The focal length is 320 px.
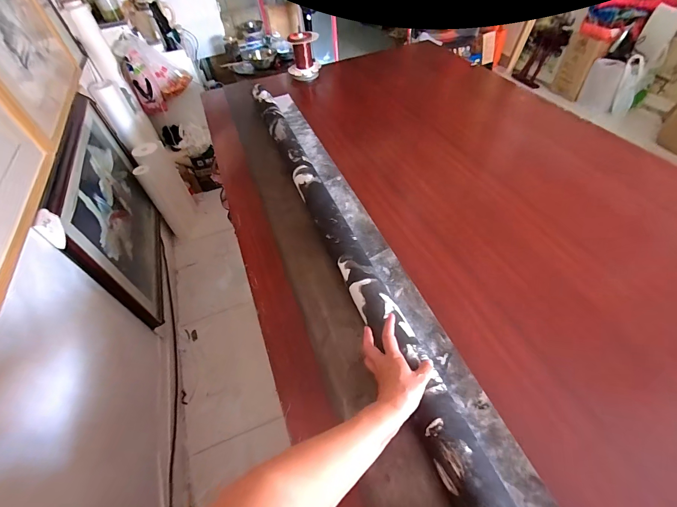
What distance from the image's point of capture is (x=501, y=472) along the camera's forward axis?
0.48m

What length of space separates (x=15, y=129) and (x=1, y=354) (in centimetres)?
61.6

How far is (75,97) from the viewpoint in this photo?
1.35 metres

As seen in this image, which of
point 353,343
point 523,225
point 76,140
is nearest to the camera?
point 353,343

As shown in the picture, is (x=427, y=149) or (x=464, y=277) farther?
(x=427, y=149)

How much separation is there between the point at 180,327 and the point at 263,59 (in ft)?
6.47

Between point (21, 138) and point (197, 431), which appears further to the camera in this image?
point (197, 431)

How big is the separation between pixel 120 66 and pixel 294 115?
1.27 meters

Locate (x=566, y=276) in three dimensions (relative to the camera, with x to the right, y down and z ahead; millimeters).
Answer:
(522, 53, 724)

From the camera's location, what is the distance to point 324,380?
592 millimetres

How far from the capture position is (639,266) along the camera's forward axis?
0.73m

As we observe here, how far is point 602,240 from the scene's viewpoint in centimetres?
78.6

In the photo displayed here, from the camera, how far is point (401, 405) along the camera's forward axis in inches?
17.92

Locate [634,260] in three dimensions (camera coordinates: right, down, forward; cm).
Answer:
(69.4, 1.8, 74.2)

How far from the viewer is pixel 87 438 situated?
2.656 ft

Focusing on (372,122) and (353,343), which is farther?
(372,122)

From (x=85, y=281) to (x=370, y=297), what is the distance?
0.94 m

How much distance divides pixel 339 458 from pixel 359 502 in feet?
0.54

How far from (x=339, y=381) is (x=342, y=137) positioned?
36.30 inches

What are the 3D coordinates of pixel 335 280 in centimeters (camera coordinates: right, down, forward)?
(-0.7, 6.2, 73.7)

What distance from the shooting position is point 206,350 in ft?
5.10

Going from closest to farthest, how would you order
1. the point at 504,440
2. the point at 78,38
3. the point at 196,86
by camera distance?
the point at 504,440
the point at 78,38
the point at 196,86

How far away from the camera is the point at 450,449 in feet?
1.48
